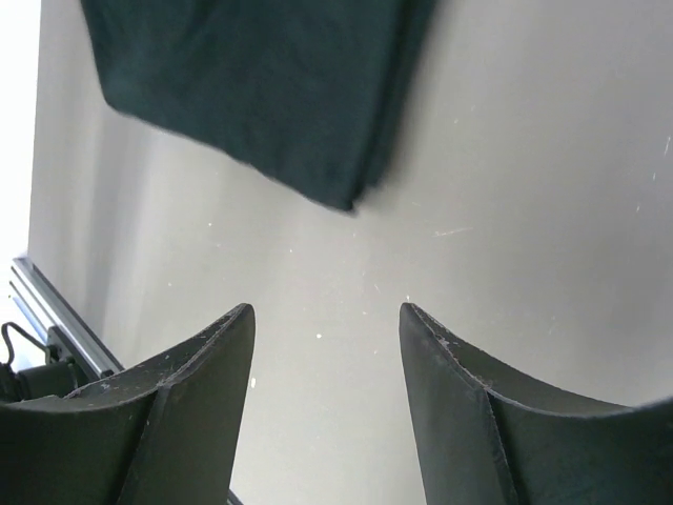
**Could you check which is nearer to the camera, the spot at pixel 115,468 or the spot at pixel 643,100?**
The spot at pixel 115,468

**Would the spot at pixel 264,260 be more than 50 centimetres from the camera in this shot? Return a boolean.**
False

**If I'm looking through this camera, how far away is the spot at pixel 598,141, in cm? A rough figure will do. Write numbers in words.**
Nineteen centimetres

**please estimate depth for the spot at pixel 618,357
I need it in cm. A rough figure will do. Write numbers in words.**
Nineteen centimetres

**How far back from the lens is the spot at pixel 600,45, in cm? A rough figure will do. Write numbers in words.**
Eighteen centimetres

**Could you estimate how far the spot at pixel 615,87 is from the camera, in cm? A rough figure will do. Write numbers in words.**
Eighteen centimetres

